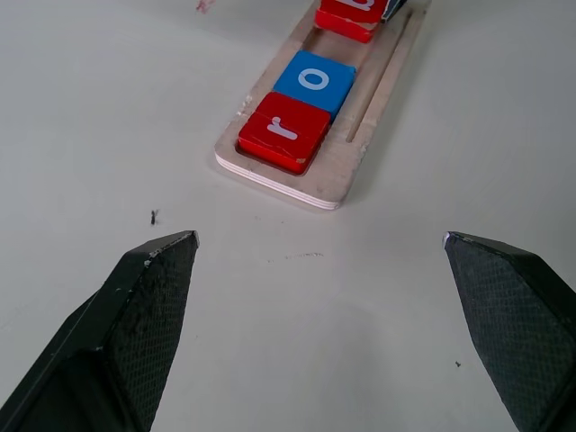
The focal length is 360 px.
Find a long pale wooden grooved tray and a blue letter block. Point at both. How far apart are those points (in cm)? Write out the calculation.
Long pale wooden grooved tray: at (322, 186), depth ≈ 14.5 cm
Blue letter block: at (315, 80), depth ≈ 16.4 cm
Gap in the image plane ≈ 5.1 cm
Depth gap = 16.4 - 14.5 = 1.9 cm
Distance = √(gap in the image plane² + depth gap²) = √(5.1² + 1.9²) = 5.4 cm
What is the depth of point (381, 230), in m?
0.143
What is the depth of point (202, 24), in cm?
18.6
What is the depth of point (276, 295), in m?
0.128
